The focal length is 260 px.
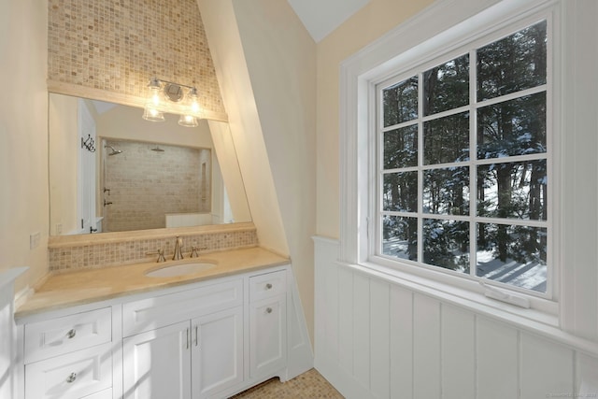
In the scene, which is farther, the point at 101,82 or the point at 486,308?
the point at 101,82

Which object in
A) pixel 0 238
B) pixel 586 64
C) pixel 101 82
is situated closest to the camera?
pixel 586 64

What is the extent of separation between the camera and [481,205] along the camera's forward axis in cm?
117

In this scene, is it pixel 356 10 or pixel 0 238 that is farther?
pixel 356 10

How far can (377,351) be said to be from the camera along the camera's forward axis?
1503mm

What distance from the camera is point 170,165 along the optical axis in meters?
2.01

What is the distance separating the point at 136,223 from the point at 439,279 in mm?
1932

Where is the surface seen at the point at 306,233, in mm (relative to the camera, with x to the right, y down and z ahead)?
(59, 250, 1938)

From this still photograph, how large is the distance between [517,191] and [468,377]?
0.80 metres

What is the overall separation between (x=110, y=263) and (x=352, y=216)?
1588 millimetres

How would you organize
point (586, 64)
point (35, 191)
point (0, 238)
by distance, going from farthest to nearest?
point (35, 191)
point (0, 238)
point (586, 64)

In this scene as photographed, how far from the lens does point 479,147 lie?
1.17 meters

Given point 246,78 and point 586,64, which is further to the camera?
point 246,78

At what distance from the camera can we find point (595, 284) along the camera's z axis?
806 millimetres

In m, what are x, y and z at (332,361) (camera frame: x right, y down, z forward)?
(0.23, 1.13, 1.83)

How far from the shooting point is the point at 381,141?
1.62 m

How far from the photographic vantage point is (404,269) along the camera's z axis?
1.46 metres

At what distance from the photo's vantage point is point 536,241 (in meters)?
1.02

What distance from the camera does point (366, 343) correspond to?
5.14 ft

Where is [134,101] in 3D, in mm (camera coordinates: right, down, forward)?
(-1133, -674, 1793)

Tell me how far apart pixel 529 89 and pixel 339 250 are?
4.02 ft

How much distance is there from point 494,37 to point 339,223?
1194mm

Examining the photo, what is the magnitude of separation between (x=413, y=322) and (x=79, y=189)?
211 cm
